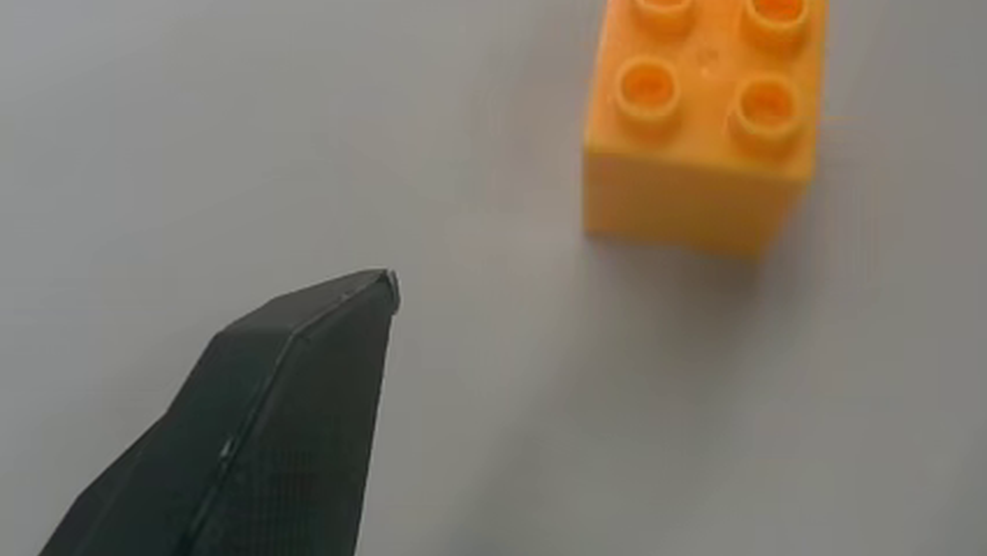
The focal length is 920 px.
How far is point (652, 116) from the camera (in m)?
0.117
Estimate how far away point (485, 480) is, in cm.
13.7
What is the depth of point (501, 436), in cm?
13.9
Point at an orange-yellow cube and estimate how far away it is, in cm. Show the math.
Location: (700, 130)
Edges: (592, 92), (819, 123)
Apparent size = √((819 - 592)² + (123 - 92)²) = 229 px
Physical size ≈ 3.0 cm
Distance from the camera = focal length × physical size / apparent size = 920 × 3.0 / 229 = 12.1 cm
